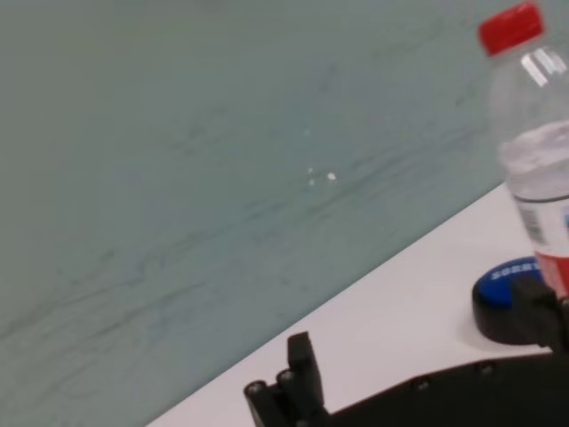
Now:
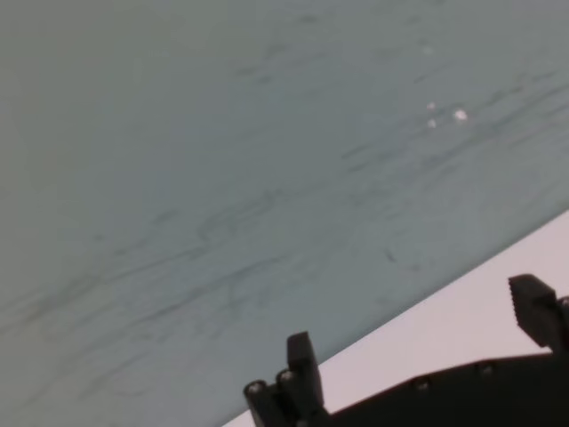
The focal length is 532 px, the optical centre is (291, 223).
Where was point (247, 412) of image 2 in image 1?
[174, 409]
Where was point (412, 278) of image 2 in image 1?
[302, 298]
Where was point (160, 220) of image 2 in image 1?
[105, 257]
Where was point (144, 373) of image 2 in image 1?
[91, 380]
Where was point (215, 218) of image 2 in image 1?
[148, 255]
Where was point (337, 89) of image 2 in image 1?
[240, 158]
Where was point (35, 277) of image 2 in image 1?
[4, 304]
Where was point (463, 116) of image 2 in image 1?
[333, 178]
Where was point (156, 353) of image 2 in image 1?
[100, 363]
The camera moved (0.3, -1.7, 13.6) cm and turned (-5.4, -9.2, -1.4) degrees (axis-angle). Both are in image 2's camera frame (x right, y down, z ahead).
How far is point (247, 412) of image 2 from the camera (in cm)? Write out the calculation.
In image 1: (174, 409)
Lens distortion: small
Without the rotation = (174, 409) rotated by (5.4, 9.2, 1.4) degrees = (260, 349)
Disparity in y = 349 − 412 = -63 px
Pixels from centre = 349 − 223 = 126 px
Depth = (focal length × move down − pixels from centre × move ahead) ÷ disparity = (532 × (-1.7) − 126 × 13.6) ÷ (-63) = (-904.4 − 1713.6) ÷ (-63) = -2618 ÷ (-63) = 41.6 cm
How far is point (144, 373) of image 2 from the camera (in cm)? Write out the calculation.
In image 1: (91, 380)
Lens distortion: small
Without the rotation = (91, 380) rotated by (5.4, 9.2, 1.4) degrees = (184, 317)
Disparity in y = 317 − 373 = -56 px
Pixels from centre = 317 − 223 = 94 px
Depth = (focal length × move down − pixels from centre × move ahead) ÷ disparity = (532 × (-1.7) − 94 × 13.6) ÷ (-56) = (-904.4 − 1278.4) ÷ (-56) = -2182.8 ÷ (-56) = 39.0 cm
